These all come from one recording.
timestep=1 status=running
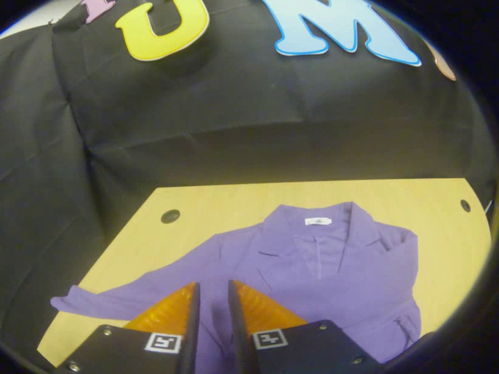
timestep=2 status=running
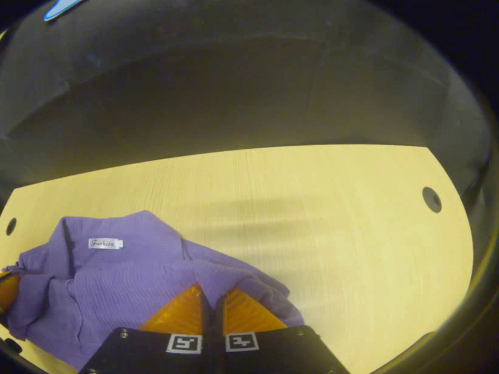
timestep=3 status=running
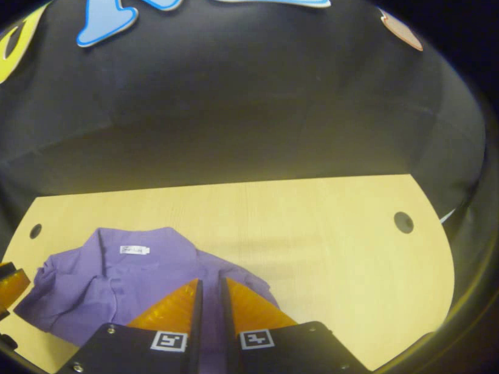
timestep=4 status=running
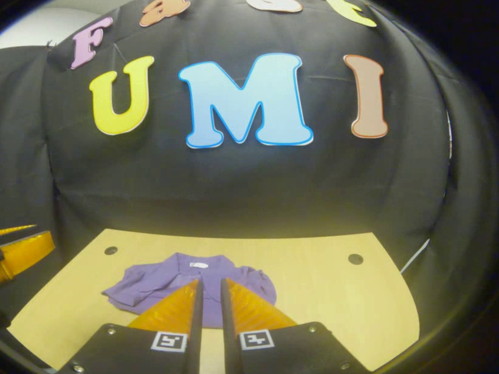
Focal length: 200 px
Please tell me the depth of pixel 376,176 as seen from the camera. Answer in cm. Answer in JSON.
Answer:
{"estimate_cm": 57.6}
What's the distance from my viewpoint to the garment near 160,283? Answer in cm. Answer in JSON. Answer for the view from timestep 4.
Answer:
{"estimate_cm": 44.9}
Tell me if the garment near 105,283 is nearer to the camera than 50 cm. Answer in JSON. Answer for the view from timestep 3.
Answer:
{"estimate": true}
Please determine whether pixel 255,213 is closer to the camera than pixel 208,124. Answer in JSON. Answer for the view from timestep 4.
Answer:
{"estimate": false}
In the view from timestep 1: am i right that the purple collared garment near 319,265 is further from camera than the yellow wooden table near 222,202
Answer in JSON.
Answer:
{"estimate": false}
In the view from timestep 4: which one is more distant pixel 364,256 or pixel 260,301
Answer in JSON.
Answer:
{"estimate": "pixel 364,256"}
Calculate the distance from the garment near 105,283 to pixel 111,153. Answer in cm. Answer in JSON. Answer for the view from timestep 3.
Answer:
{"estimate_cm": 28.5}
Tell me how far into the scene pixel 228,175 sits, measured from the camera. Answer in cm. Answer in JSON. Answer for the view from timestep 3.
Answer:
{"estimate_cm": 39.5}
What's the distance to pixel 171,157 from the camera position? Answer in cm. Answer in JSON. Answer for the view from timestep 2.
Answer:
{"estimate_cm": 31.2}
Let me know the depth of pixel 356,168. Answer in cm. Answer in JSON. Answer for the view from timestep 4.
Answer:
{"estimate_cm": 56.7}
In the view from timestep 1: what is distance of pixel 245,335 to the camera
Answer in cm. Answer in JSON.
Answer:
{"estimate_cm": 7.0}
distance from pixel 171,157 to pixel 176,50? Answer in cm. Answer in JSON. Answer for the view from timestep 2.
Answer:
{"estimate_cm": 20.2}
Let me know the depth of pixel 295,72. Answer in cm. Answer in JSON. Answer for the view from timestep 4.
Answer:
{"estimate_cm": 45.7}
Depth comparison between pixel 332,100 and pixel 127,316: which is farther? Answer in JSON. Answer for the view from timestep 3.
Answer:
{"estimate": "pixel 332,100"}
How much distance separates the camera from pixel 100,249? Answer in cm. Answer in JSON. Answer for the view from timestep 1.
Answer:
{"estimate_cm": 72.3}
